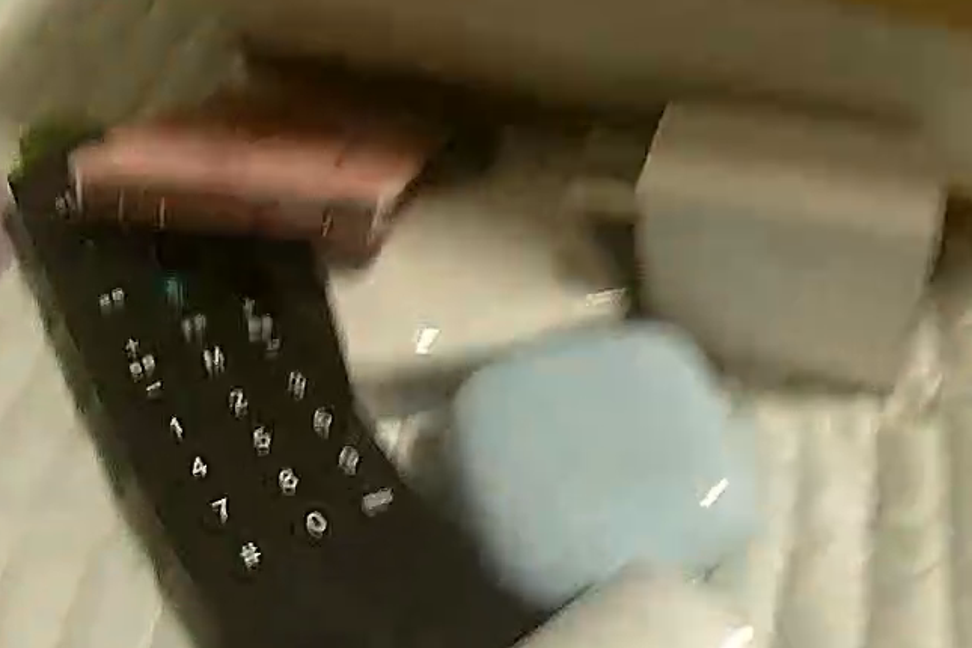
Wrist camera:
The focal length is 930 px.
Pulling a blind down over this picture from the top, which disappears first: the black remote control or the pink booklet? the pink booklet
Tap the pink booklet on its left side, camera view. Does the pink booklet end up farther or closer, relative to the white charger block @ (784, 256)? closer
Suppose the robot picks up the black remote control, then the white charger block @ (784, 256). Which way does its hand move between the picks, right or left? right
